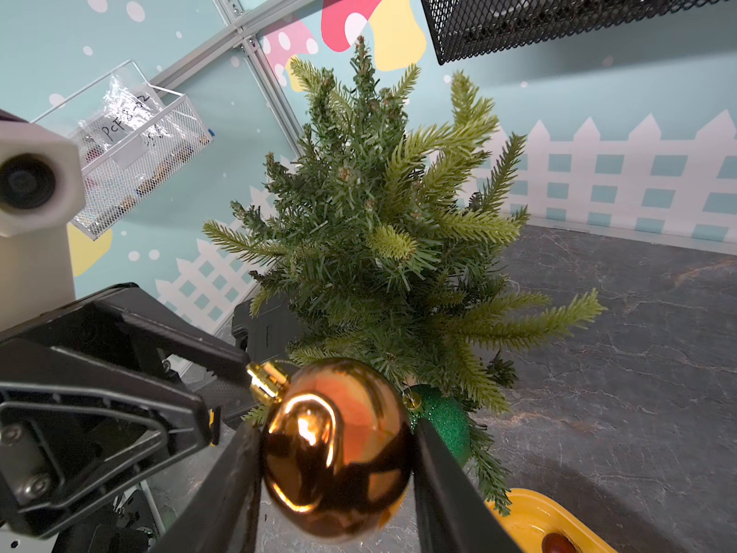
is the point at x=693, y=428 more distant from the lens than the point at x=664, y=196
no
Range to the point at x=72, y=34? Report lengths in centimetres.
about 45.3 cm
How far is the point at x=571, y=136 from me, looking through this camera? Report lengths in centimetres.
about 47.8 cm
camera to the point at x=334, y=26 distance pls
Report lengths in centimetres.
about 54.9 cm
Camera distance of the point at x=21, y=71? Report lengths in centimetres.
about 42.0 cm
